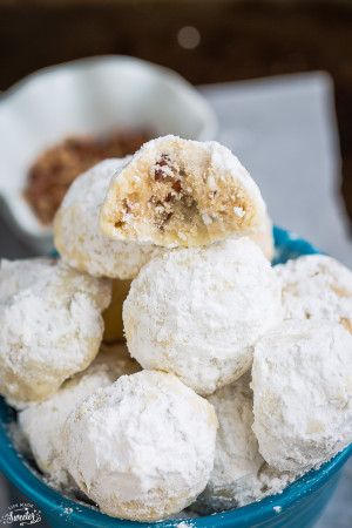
[request] closer one? pixel x=9, y=411 / pixel x=156, y=148
[A] pixel x=9, y=411 [B] pixel x=156, y=148
[reply] B
[request] If I'm looking through this camera, how far away is the snowball cookie seen at x=181, y=195?
[A] 0.160 meters [B] 0.379 meters [C] 0.246 meters
[reply] C
[request] How far does pixel x=239, y=268 lie from the point of view of this shot?
[A] 0.504 meters [B] 0.248 meters
[reply] B
